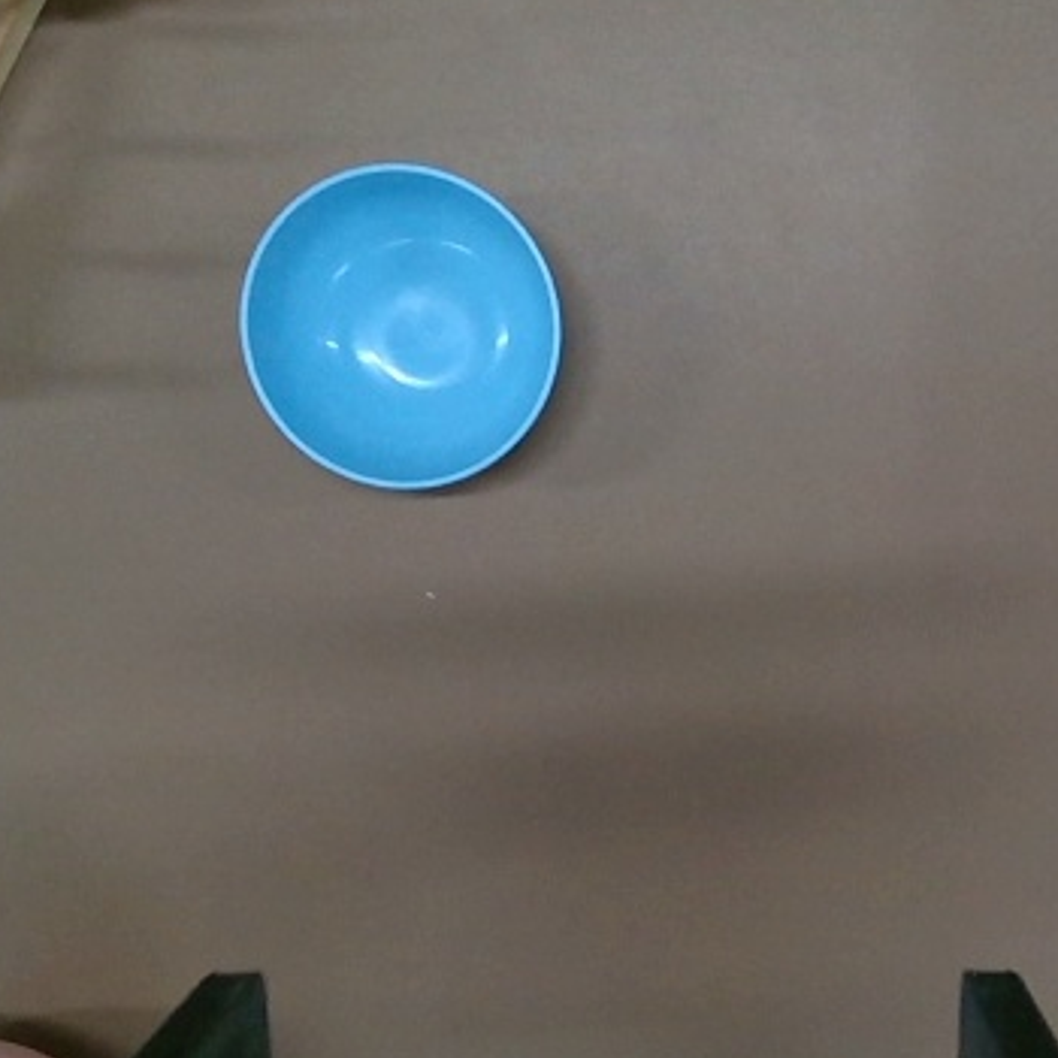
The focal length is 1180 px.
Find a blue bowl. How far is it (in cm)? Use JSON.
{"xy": [397, 300], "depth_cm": 53.3}
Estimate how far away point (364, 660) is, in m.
0.572
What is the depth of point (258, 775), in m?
0.581
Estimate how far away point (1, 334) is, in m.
0.544
